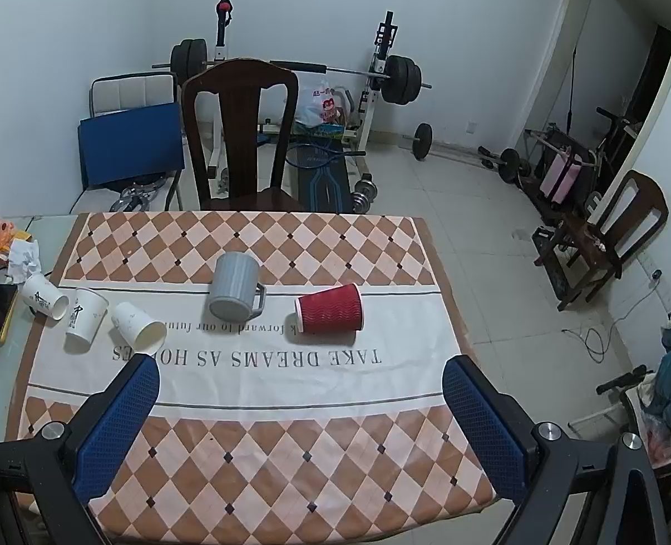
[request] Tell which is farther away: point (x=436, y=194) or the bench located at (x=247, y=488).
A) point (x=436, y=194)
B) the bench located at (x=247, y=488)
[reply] A)
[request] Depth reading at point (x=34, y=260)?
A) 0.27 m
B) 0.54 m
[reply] B)
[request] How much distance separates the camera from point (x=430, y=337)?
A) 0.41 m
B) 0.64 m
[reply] B)
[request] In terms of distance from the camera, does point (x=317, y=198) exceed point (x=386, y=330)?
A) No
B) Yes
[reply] B)
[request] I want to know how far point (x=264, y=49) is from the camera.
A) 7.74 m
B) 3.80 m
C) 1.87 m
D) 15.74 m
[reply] C)
